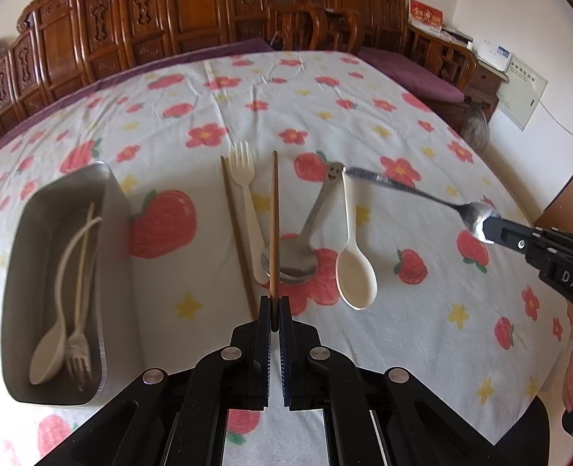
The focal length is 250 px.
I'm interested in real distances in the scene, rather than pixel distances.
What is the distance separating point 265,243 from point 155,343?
12.0 cm

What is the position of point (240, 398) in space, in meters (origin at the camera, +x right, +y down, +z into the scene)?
(-0.014, 0.051, 0.065)

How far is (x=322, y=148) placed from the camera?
288 millimetres

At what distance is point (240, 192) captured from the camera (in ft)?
0.787

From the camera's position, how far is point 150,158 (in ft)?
0.871

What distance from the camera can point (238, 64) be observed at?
0.455 metres

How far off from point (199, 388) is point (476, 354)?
229 mm

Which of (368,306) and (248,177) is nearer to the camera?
(368,306)

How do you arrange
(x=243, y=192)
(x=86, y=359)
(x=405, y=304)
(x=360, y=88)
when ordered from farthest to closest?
(x=360, y=88) → (x=243, y=192) → (x=405, y=304) → (x=86, y=359)

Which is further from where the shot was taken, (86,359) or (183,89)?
(183,89)

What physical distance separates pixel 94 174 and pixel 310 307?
23.4cm

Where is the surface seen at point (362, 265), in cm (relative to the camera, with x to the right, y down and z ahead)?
(6.2, 2.6, 19.8)

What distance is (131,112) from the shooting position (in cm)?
33.7

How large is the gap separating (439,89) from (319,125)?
85.2 centimetres

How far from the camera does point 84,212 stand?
0.212 metres

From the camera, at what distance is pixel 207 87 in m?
0.379

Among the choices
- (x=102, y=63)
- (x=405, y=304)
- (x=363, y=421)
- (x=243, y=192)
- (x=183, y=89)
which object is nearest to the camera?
(x=363, y=421)

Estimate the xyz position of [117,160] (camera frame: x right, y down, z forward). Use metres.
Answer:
(-0.216, -0.096, 0.264)

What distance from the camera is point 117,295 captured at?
142 mm

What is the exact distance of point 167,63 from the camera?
0.783 m

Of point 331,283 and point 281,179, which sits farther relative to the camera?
point 281,179

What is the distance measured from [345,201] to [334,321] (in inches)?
4.51

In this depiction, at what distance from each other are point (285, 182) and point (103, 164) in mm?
181
